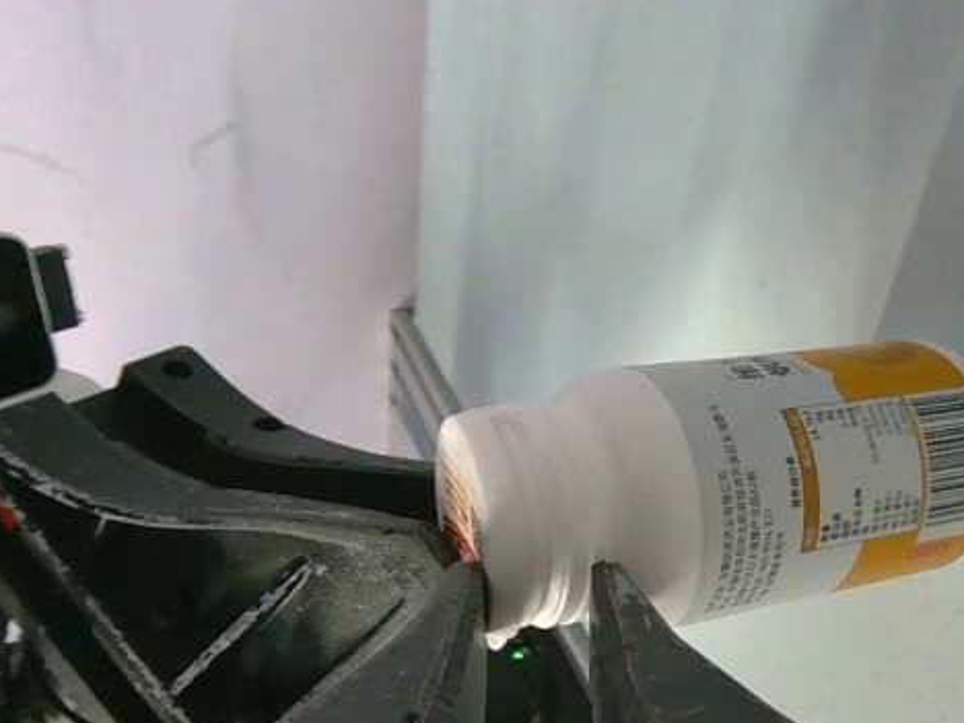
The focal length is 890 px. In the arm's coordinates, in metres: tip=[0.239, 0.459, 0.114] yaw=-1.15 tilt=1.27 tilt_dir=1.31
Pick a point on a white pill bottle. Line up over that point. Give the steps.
White pill bottle: at (779, 478)
Spot straight below the gripper: (543, 579)
Gap right in the image ≈ 0.008 m
Gap up in the image ≈ 0.015 m
Image right, in the arm's axes = (cos(yaw), sin(yaw)) = (cos(-1.15), sin(-1.15)) = (0.408, -0.913)
Image up, in the arm's axes = (-sin(yaw), cos(yaw)) = (0.913, 0.408)
Move = gap right * image right + gap up * image up = 0.008 * (0.408, -0.913) + 0.015 * (0.913, 0.408) = (0.017, -0.001) m
Goal = tip + move = (0.239, 0.459) + (0.017, -0.001) = (0.256, 0.458) m
Distance to move = sqrt(0.017^2 + (-0.001)^2) = 0.017 m
Already lined up (within 0.02 m)? 0.017 < 0.02, so yes
